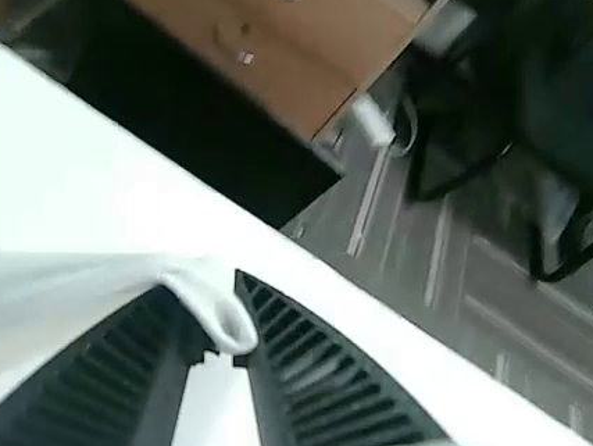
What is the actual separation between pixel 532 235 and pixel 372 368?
81.28 inches

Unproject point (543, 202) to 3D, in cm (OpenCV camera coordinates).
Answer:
(82.3, -7.1, 215.0)

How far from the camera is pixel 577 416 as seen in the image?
5.516 ft

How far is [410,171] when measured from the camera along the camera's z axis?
74.68 inches

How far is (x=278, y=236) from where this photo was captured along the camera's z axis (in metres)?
0.50

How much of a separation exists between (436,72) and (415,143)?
363 millimetres

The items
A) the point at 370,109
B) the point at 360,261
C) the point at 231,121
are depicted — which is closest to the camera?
the point at 231,121

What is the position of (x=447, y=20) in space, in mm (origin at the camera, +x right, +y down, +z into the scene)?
(501, -673, 2085)

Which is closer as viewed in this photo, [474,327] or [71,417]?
[71,417]

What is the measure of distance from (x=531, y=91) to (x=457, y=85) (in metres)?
0.42

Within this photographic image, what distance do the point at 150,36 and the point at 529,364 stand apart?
1.26 m

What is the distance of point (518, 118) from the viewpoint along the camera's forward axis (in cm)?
160.5

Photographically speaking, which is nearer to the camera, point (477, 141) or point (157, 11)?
point (157, 11)

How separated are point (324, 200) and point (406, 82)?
746 mm

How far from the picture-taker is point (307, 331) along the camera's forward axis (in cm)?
11.3

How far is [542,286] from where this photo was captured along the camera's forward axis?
191.1 centimetres

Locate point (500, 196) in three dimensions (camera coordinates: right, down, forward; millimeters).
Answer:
(657, -87, 2068)

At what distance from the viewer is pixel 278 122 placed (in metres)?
1.15

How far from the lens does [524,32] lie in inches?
74.05

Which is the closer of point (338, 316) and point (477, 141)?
point (338, 316)

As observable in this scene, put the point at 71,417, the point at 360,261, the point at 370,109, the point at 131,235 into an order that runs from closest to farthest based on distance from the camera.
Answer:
the point at 71,417, the point at 131,235, the point at 360,261, the point at 370,109

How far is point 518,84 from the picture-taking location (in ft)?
5.62

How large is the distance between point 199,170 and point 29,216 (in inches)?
35.45
